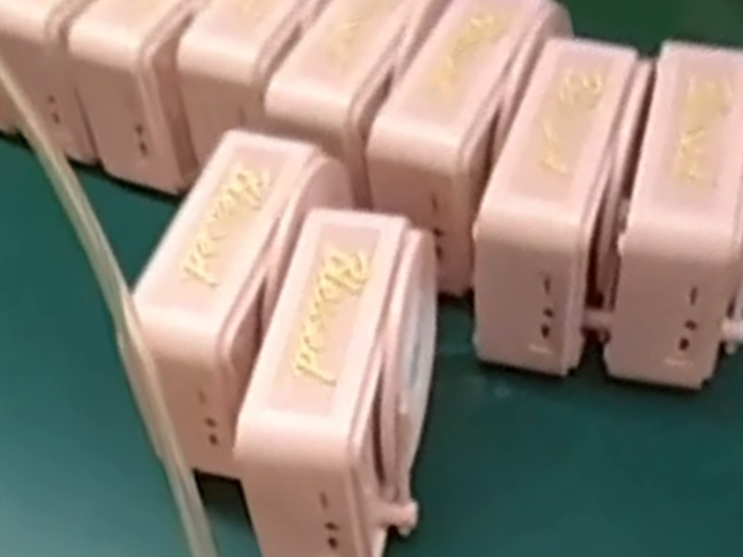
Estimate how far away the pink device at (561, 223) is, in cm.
55.2
